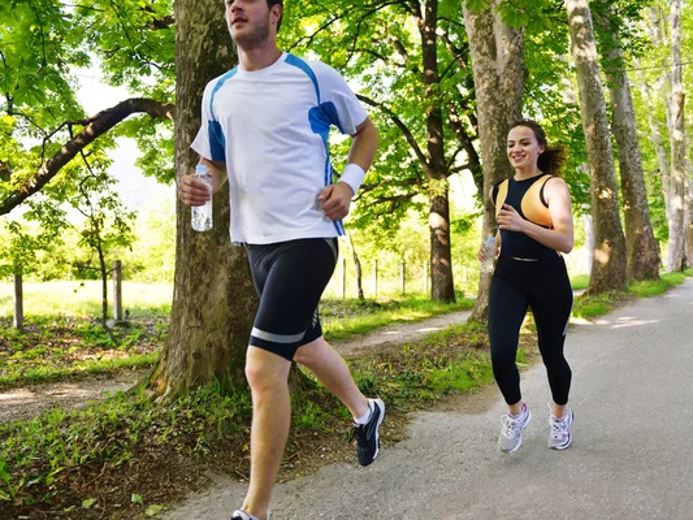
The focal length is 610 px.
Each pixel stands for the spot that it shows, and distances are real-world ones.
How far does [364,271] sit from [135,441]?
3680 centimetres

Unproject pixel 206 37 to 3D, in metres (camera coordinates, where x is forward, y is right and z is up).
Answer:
(4.44, -1.03, 1.63)

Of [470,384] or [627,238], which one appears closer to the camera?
[470,384]

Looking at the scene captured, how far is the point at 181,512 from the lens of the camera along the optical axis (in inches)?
124

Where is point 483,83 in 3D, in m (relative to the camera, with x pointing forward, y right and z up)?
(9.77, 2.18, 2.81)

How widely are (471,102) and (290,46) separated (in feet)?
18.3

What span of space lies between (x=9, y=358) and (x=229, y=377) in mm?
7726

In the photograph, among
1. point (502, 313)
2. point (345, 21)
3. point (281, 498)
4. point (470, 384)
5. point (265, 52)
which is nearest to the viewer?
point (265, 52)

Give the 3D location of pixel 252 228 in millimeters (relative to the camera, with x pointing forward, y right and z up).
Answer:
(2761, -426, 145)

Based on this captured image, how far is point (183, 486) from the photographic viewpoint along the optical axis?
341 cm

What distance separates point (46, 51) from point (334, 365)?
6.65 metres

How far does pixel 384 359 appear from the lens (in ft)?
24.1

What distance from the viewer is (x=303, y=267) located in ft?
8.52

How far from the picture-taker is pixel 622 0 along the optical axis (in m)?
16.6

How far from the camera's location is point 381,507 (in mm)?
3182

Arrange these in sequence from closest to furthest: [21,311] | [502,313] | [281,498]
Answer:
[281,498] < [502,313] < [21,311]

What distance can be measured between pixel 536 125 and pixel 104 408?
11.8ft

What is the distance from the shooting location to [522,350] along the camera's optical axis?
7778 millimetres

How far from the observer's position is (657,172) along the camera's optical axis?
116 feet

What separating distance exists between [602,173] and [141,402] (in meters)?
13.1

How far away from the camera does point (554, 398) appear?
4.17m

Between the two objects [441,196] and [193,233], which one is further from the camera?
[441,196]
